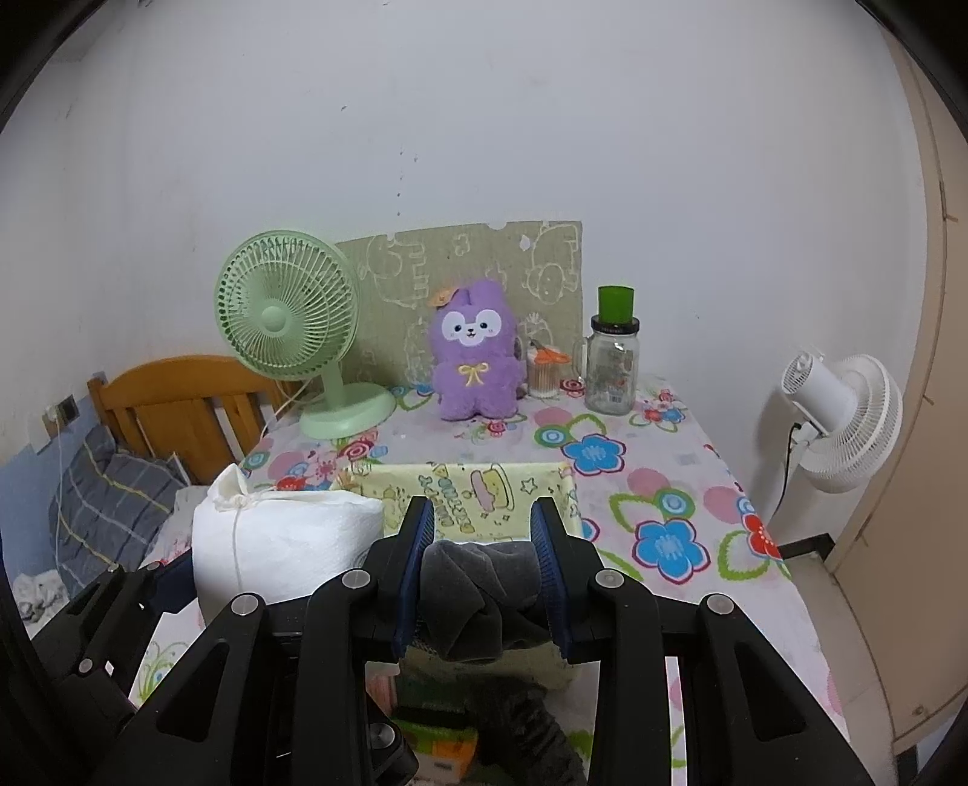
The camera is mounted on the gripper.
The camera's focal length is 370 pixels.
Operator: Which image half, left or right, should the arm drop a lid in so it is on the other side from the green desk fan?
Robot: right
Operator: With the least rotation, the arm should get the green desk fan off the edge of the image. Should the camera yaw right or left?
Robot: right
